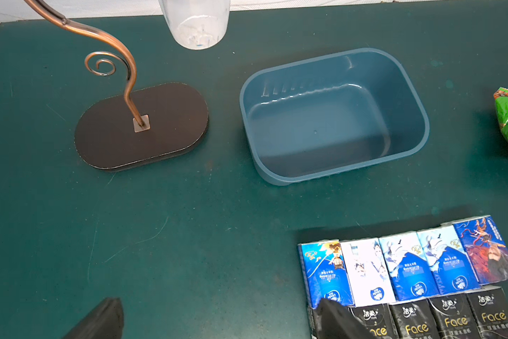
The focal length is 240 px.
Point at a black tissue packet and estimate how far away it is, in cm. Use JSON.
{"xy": [450, 308], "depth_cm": 29.0}
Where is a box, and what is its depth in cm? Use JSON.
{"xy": [363, 255], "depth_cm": 30.5}
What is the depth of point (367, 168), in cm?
35.9
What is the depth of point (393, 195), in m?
0.35
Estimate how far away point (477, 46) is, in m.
0.41
